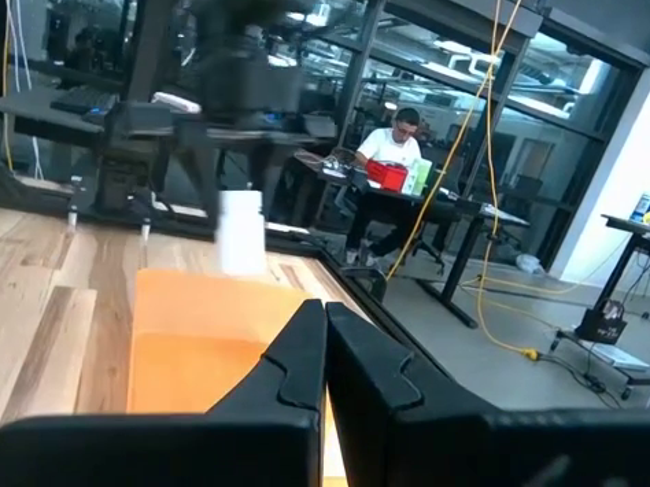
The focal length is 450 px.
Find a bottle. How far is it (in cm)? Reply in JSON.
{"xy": [242, 218], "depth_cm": 38.1}
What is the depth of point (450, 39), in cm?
355.7
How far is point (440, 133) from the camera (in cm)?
375.3
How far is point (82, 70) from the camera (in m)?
3.066
